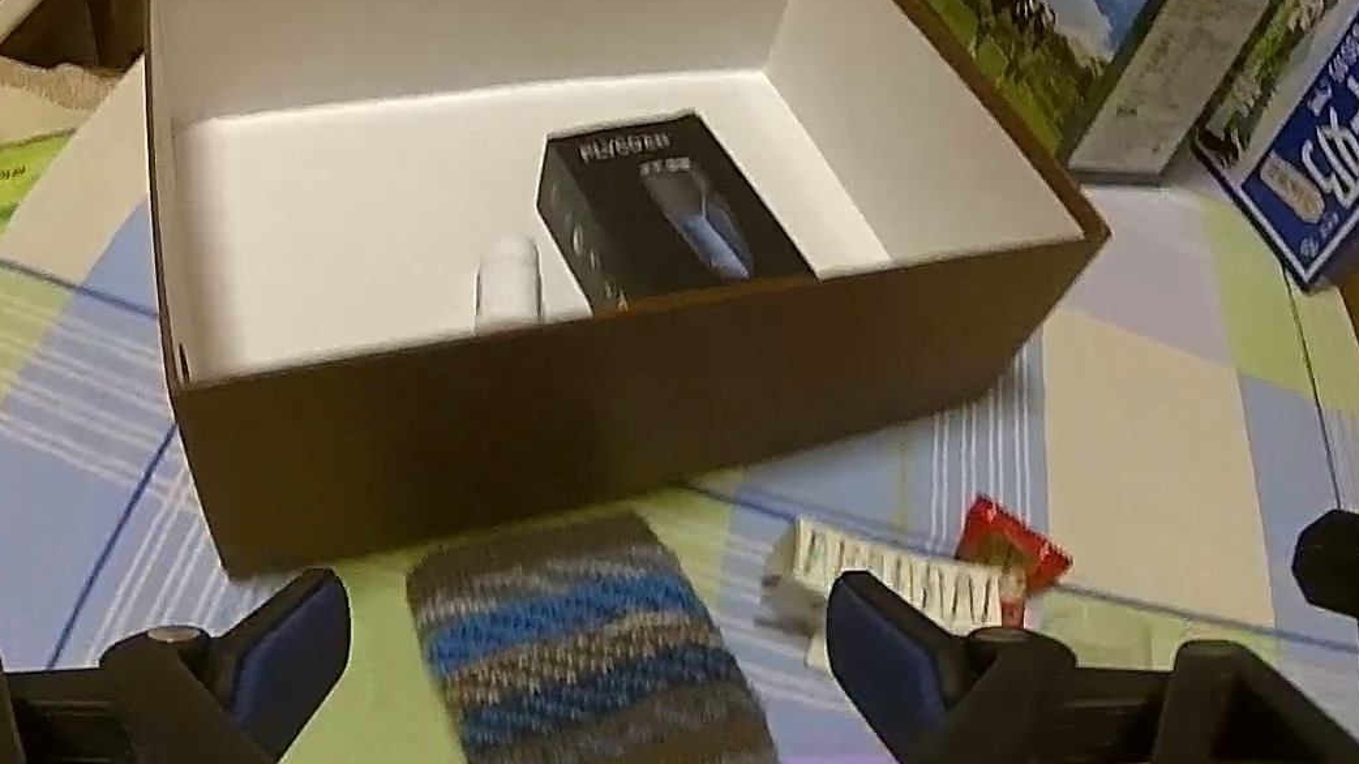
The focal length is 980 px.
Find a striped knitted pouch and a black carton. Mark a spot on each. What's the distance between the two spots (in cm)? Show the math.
Striped knitted pouch: pixel (604, 698), depth ≈ 27.1 cm
Black carton: pixel (669, 228), depth ≈ 40.1 cm
Gap in the image plane ≈ 15.4 cm
Depth gap = 40.1 − 27.1 = 13.0 cm
Straight-line distance = √(gap in the image plane² + depth gap²) = √(15.4² + 13.0²) = 20.2 cm
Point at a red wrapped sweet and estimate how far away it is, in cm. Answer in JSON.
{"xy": [1015, 554], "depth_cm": 36.4}
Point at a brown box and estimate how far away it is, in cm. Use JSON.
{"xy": [591, 424], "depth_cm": 31.6}
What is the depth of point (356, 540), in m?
0.325
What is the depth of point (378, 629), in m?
0.323
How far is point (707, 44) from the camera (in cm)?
52.8
